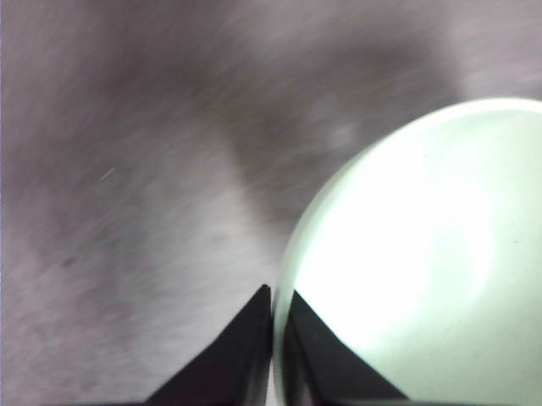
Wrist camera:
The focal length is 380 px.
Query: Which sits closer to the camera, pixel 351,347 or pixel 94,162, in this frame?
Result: Between pixel 351,347 and pixel 94,162, the one that comes first in depth is pixel 351,347.
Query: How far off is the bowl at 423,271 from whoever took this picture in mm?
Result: The bowl at 423,271 lies at roughly 172 millimeters from the camera.
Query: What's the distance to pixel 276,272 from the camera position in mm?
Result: Looking through the camera, pixel 276,272 is about 212 millimeters away.
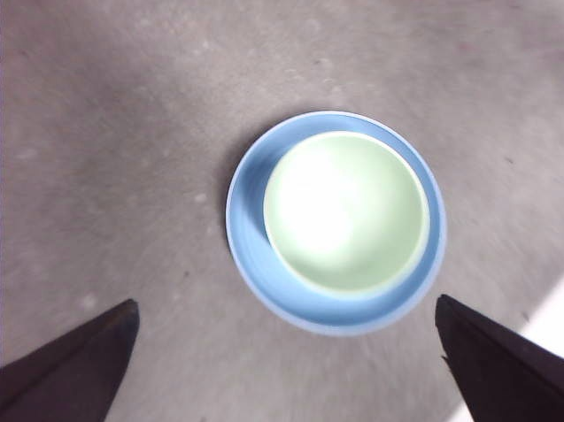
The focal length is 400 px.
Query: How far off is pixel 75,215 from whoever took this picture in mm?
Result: Pixel 75,215 lies at roughly 348 millimeters from the camera.
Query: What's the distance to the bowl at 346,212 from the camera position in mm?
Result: Looking through the camera, the bowl at 346,212 is about 385 millimeters away.
